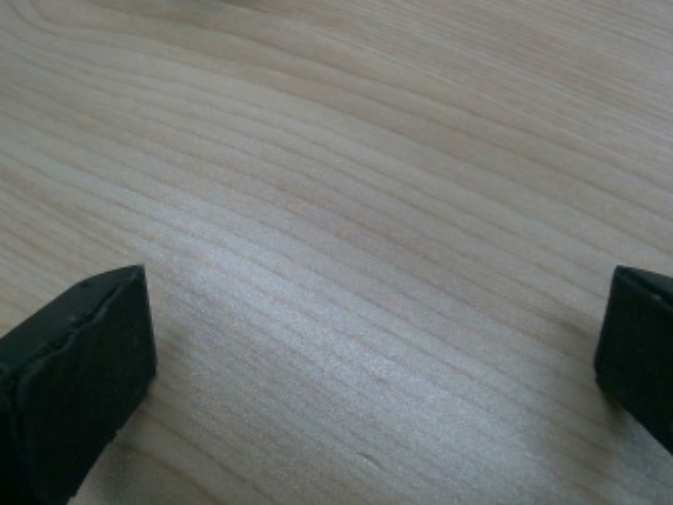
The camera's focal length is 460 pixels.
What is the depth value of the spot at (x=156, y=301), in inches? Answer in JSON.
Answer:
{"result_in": 4.0}
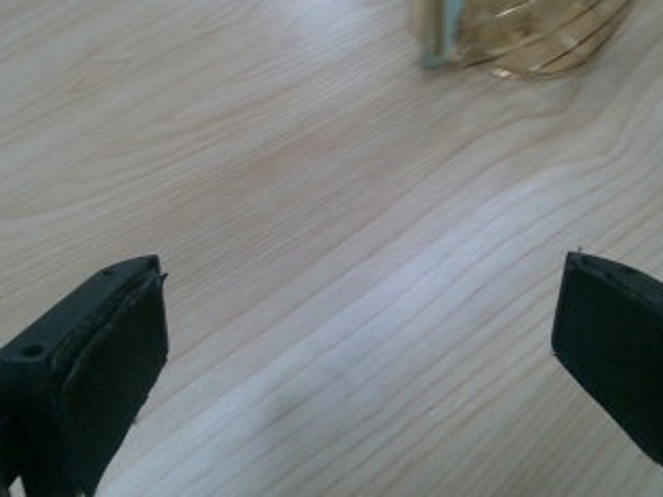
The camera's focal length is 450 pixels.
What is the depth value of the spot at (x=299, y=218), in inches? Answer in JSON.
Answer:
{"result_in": 7.1}
